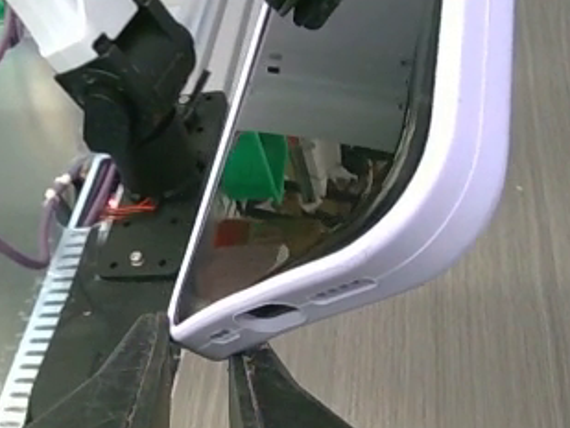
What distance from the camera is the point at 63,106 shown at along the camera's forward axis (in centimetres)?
70.0

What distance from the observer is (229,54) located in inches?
26.97

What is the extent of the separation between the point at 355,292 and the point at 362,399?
334mm

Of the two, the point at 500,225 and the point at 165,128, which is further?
the point at 165,128

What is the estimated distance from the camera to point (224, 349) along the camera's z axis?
0.413 feet

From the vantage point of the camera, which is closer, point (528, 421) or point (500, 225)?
point (528, 421)

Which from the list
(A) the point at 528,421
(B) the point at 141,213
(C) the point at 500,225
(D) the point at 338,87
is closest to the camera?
(D) the point at 338,87

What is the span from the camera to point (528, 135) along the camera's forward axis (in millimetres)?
527

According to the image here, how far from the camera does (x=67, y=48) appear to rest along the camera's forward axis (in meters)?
0.452

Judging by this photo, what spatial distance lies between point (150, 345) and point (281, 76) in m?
0.070

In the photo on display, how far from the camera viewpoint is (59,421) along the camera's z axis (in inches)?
3.44

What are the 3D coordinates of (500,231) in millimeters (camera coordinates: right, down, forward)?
(137, 12, 477)

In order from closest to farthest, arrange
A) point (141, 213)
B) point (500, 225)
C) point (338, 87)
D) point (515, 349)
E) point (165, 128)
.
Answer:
point (338, 87)
point (515, 349)
point (500, 225)
point (165, 128)
point (141, 213)

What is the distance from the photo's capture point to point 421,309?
1.480 feet

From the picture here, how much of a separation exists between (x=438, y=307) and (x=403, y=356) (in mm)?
40

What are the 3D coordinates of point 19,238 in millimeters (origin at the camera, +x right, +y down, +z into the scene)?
(-221, 20, 583)

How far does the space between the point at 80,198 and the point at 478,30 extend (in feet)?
1.788

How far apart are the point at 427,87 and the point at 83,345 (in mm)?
441

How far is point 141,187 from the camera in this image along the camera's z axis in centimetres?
54.5

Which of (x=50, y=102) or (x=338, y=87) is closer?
(x=338, y=87)

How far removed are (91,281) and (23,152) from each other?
0.660 feet

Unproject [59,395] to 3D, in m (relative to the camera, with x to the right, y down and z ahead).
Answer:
(-0.150, 0.121, 0.465)

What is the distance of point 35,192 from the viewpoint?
0.620m
